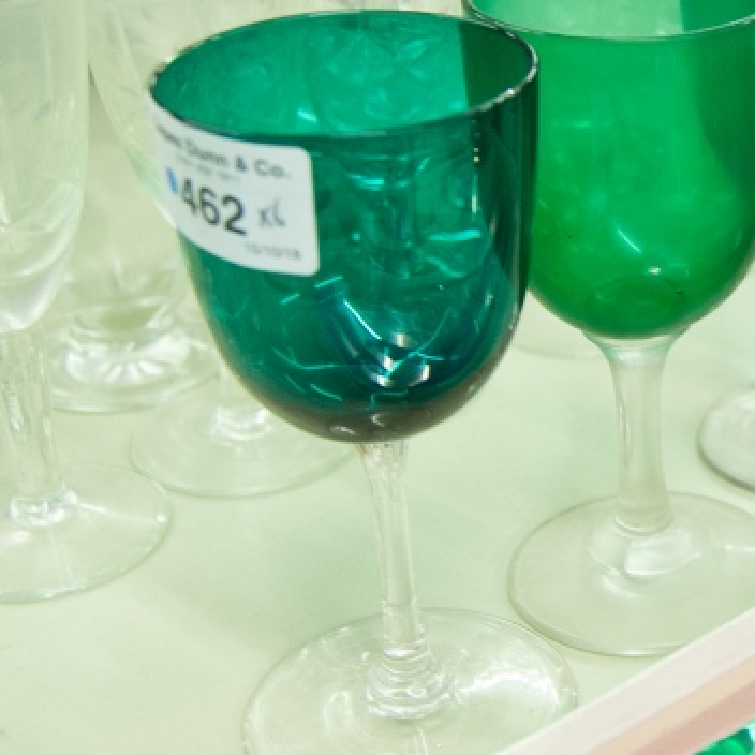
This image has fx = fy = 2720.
(1) What is the distance between the camera and the clear glass stem located at x=400, y=593?
A. 94.5 cm
B. 49.5 cm
C. 180.6 cm
Solution: B. 49.5 cm
(2) Range to the circular glass foot located at x=385, y=747?
A. 49.1 cm
B. 70.1 cm
Solution: A. 49.1 cm
